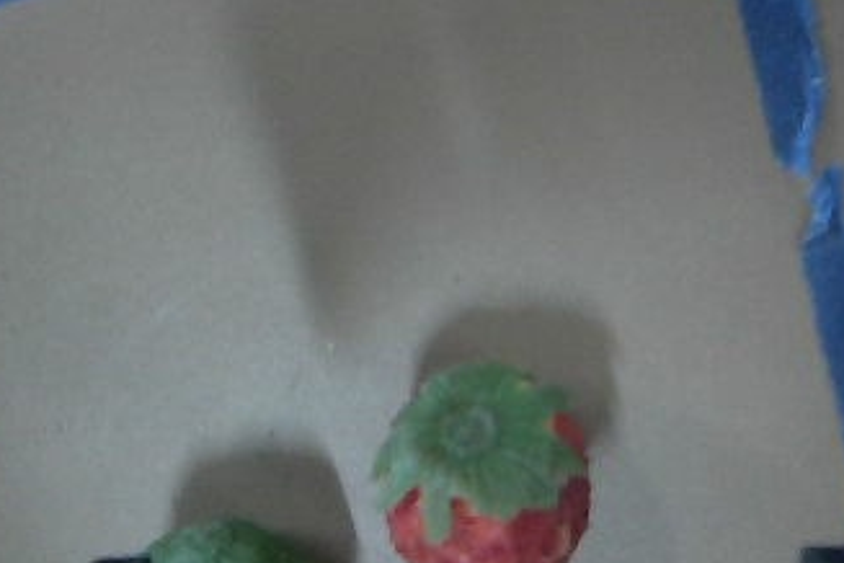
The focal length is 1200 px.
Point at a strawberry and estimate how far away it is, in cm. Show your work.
Pixel: (483, 468)
Opposite edges: (390, 435), (587, 526)
Size in the image = √((587 - 390)² + (526 - 435)²) = 217 px
Physical size ≈ 3.1 cm
Depth = focal length × physical size / size in the image = 1200 × 3.1 / 217 = 17.1 cm
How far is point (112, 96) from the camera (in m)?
0.185
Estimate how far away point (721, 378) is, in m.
0.178
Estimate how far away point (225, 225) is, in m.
0.186
